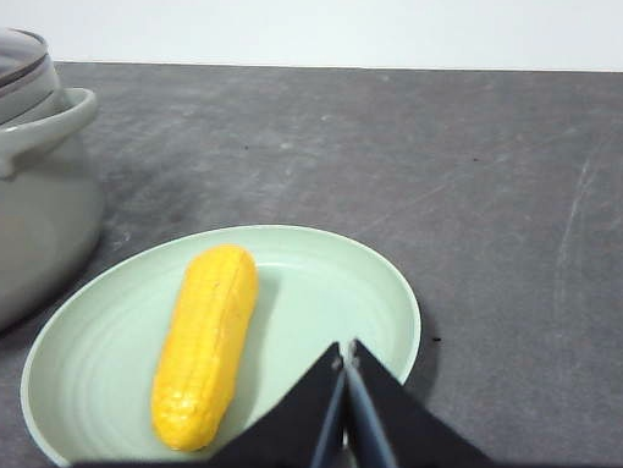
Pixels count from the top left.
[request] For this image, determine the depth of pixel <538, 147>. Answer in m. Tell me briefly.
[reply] From where the picture was taken, pixel <538, 147> is about 0.508 m away.
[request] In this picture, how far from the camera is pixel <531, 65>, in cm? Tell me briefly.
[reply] The range from the camera to pixel <531, 65> is 71.0 cm.
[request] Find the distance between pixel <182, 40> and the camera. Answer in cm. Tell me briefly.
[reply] Measured from the camera, pixel <182, 40> is 85.0 cm away.
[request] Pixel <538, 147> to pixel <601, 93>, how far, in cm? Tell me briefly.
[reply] Pixel <601, 93> lies at a distance from pixel <538, 147> of about 17.6 cm.
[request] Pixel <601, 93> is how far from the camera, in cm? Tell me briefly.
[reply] In this image, the depth of pixel <601, 93> is roughly 61.5 cm.
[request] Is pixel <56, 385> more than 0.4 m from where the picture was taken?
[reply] no
